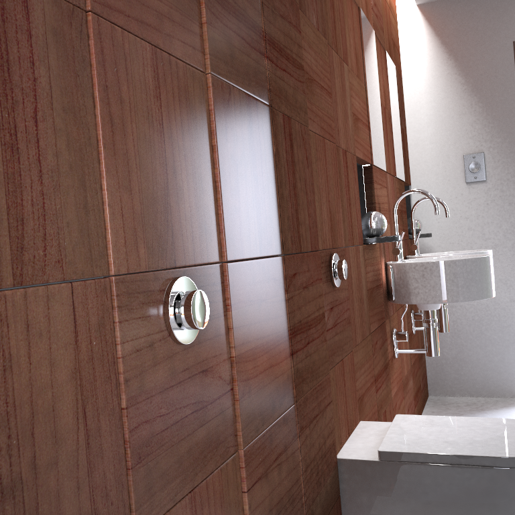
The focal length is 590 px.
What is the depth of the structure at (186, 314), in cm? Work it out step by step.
Opposite edges: (185, 276), (185, 344)
Physical size ≈ 9.8 cm
Size in the image = 344 - 276 = 68 px
Depth = focal length · physical size / size in the image = 590 · 9.8 / 68 = 85.0 cm
